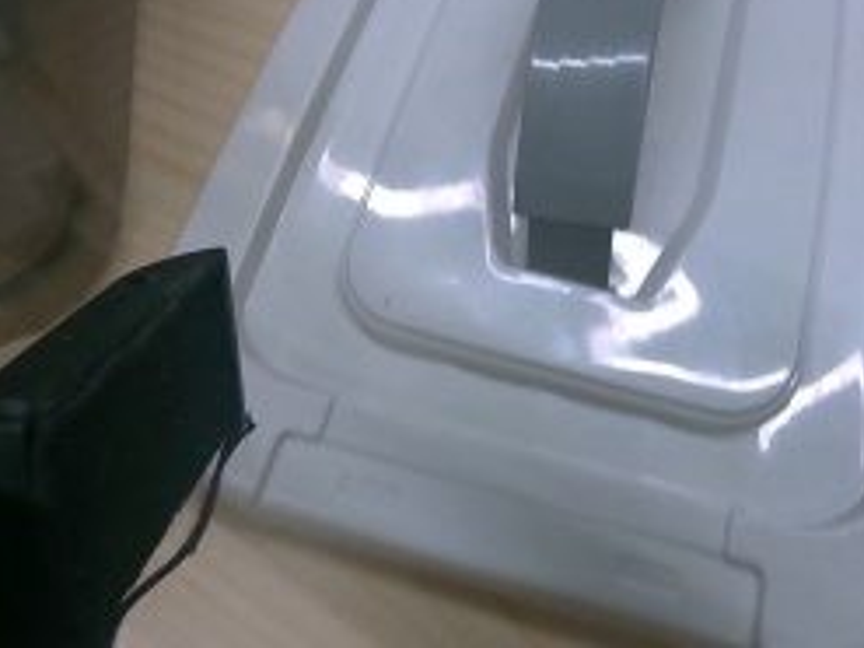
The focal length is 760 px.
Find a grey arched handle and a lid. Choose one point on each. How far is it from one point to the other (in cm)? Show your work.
Grey arched handle: at (599, 8), depth ~ 14.8 cm
Lid: at (578, 239), depth ~ 15.5 cm
Offset in the image plane ~ 4.5 cm
Depth offset = 15.5 - 14.8 = 0.7 cm
Total distance = sqrt(offset in the image plane**2 + depth offset**2) = sqrt(4.5**2 + 0.7**2) = 4.6 cm
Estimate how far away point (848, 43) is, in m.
0.194
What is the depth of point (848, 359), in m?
0.155
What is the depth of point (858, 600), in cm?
13.2
